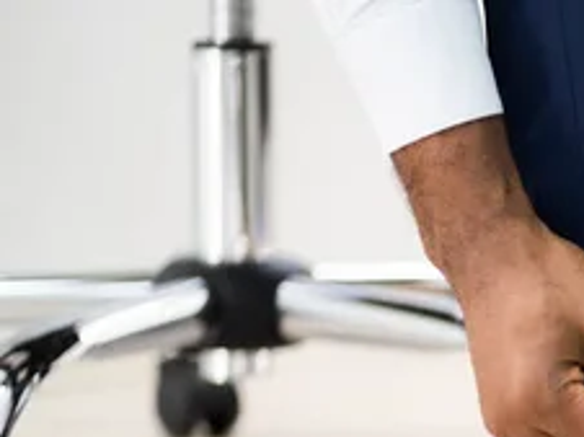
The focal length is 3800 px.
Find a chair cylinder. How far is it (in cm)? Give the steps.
Position in the image: (231, 148)
Edge pixels: (231, 42), (231, 259)
Apparent span = 259 - 42 = 217 px
Physical span ≈ 15.9 cm
Depth = focal length · physical span / apparent span = 3800 · 15.9 / 217 = 278.4 cm
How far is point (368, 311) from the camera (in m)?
2.677
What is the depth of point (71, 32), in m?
3.466
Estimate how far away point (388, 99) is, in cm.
189.7
